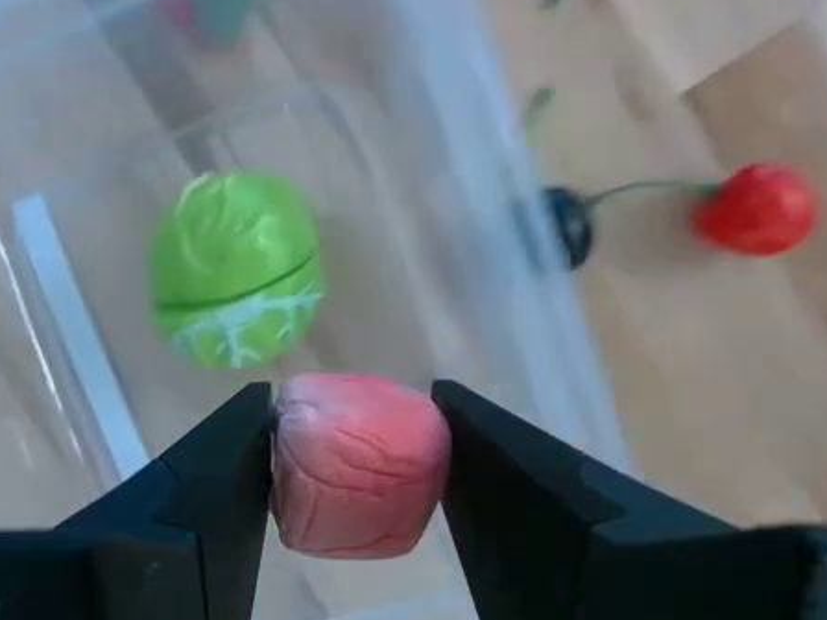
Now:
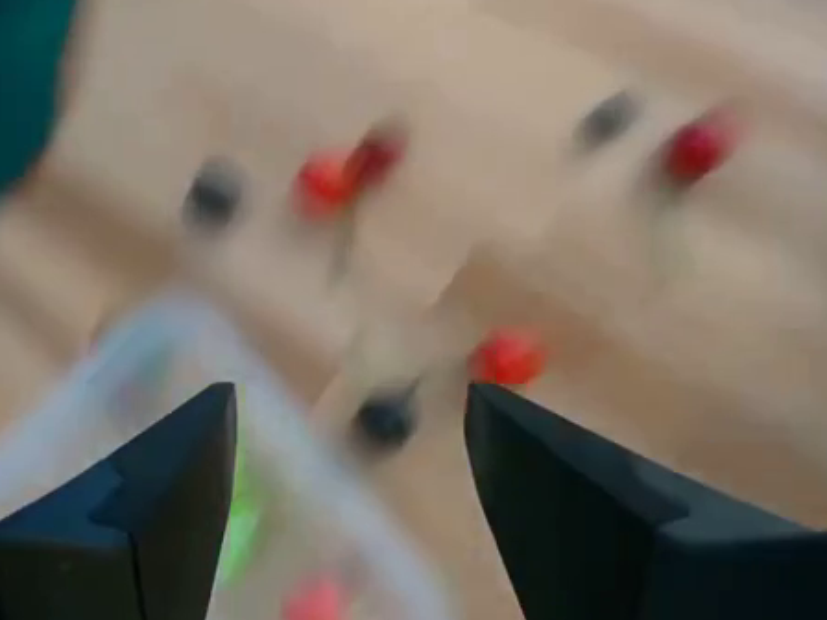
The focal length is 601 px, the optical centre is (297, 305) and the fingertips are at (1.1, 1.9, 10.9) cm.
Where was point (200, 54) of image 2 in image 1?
out of view
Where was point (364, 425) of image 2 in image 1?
[552, 207]
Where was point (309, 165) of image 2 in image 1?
out of view
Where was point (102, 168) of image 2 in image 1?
out of view
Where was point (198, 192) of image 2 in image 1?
out of view
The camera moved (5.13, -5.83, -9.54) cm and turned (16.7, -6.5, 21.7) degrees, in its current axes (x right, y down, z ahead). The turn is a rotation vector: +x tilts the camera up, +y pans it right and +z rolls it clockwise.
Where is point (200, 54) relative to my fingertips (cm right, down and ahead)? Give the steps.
In image 1: out of view, so can't triangulate
Estimated depth ≈ 30.4 cm
Right of the camera = (x − centre x) × depth ÷ focal length = (200 − 297) × 30.4 ÷ 601 = -4.9 cm
Down from the camera = (y − centre y) × depth ÷ focal length = (54 − 305) × 30.4 ÷ 601 = -12.7 cm
From the fingertips = (right, down, depth) − fingertips = (-4.9, -12.7, 30.4) − (1.1, 1.9, 10.9) = (-6.0, -14.6, 19.5) cm
Would the fingertips close on that exact spot? no
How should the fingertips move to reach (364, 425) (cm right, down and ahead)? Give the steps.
In image 1: (552, 207)
Lens distortion: small
Without the rotation = (552, 207) rotated by (-16.7, 6.5, -21.7) degrees = (603, 276)
Parallax in x = 603 − 364 = 239 px
Pixels from centre = 603 − 297 = 306 px
Depth = (focal length × move right − pixels from centre × move ahead) ÷ parallax = (601 × 5.13 − 306 × (-9.54)) ÷ 239 = (3083.13 − (-2919.24)) ÷ 239 = 6002.37 ÷ 239 = 25.1 cm
Right of the camera = (x − centre x) × depth ÷ focal length = (364 − 297) × 25.1 ÷ 601 = 2.8 cm
Down from the camera = (y − centre y) × depth ÷ focal length = (425 − 305) × 25.1 ÷ 601 = 5.0 cm
From the fingertips = (right, down, depth) − fingertips = (2.8, 5.0, 25.1) − (1.1, 1.9, 10.9) = (1.7, 3.1, 14.2) cm
Would the fingertips close on that exact spot? no
